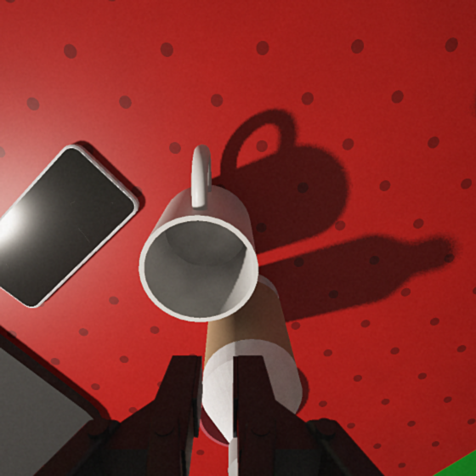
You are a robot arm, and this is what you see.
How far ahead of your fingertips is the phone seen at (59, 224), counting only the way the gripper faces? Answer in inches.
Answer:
7.2
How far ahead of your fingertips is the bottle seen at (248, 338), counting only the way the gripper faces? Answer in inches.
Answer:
3.9
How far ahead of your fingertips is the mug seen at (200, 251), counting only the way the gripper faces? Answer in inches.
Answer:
7.4
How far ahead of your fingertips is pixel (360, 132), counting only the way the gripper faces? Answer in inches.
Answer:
7.6
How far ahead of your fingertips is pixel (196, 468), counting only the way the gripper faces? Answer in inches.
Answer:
7.5
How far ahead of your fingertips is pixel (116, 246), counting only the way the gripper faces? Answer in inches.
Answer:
7.5
